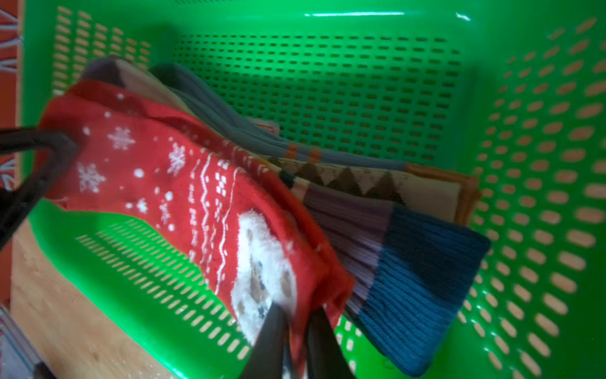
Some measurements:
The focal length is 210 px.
* **the argyle socks at (361, 181) vs point (196, 86) nearer:** argyle socks at (361, 181)
* **point (429, 13) z-depth (mm):** 143
* **true distance the argyle socks at (361, 181) to point (311, 315) (mm):** 79
